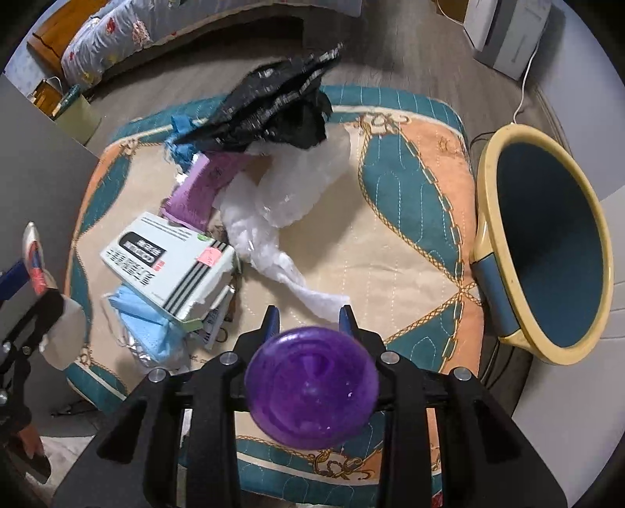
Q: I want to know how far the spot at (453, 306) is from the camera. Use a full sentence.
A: The camera is separated from the spot at (453, 306) by 15.2 cm.
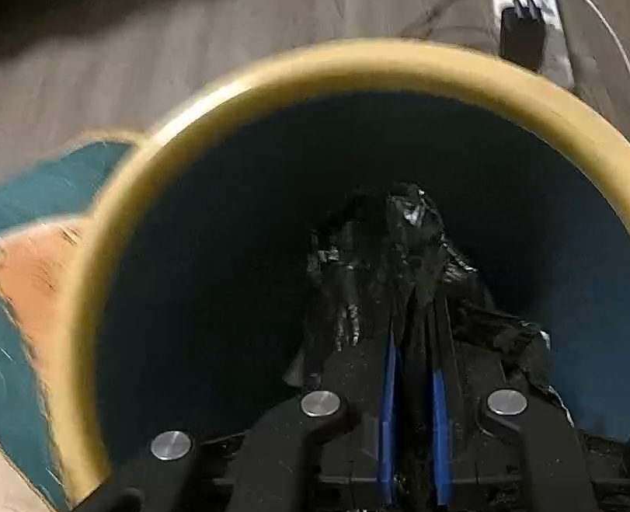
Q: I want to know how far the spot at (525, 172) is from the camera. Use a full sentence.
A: The camera is separated from the spot at (525, 172) by 19.2 cm.
